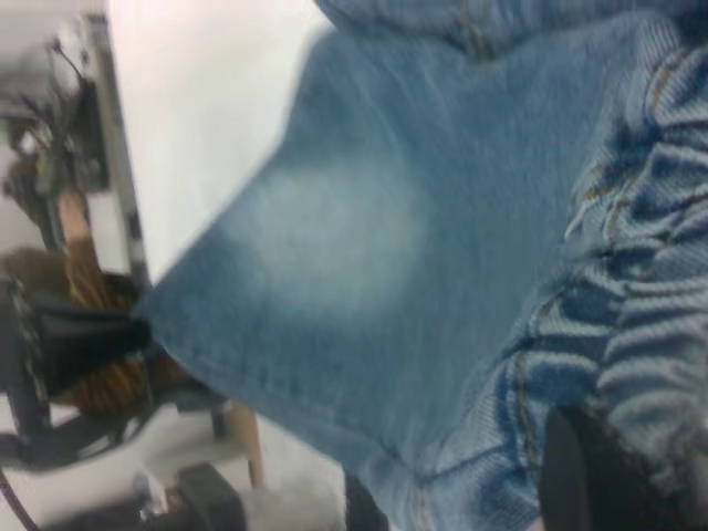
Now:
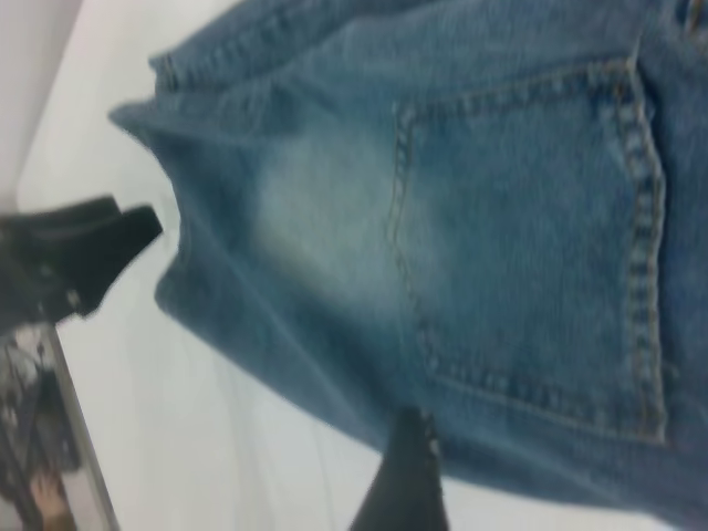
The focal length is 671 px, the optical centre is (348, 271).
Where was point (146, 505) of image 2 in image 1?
[180, 185]
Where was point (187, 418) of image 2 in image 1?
[241, 76]
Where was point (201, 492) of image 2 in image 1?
[241, 162]
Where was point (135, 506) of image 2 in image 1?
[168, 188]
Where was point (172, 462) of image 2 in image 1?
[215, 132]
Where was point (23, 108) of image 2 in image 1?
out of view
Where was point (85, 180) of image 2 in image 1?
out of view
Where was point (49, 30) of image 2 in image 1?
out of view
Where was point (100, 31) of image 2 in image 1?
out of view
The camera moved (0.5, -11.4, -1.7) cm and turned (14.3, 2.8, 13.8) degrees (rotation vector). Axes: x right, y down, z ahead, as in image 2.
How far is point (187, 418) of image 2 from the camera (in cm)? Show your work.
Match in image 1: (241, 76)
Lens distortion: small
Corrected for the turn = (241, 76) rotated by (-14.3, -2.8, -13.8) degrees = (189, 280)
Shift in y = 280 - 418 = -138 px
Pixels from centre = 280 - 271 = 9 px
Depth = (focal length × move down - pixels from centre × move ahead) / shift = (671 × (-11.4) - 9 × (-1.7)) / (-138) = (-7649.4 - (-15.3)) / (-138) = -7634.1 / (-138) = 55.3 cm
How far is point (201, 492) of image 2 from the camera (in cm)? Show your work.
Match in image 1: (241, 162)
Lens distortion: small
Corrected for the turn = (241, 162) rotated by (-14.3, -2.8, -13.8) degrees = (205, 362)
Shift in y = 362 - 492 = -130 px
Pixels from centre = 362 - 271 = 91 px
Depth = (focal length × move down - pixels from centre × move ahead) / shift = (671 × (-11.4) - 91 × (-1.7)) / (-130) = (-7649.4 - (-154.7)) / (-130) = -7494.7 / (-130) = 57.7 cm
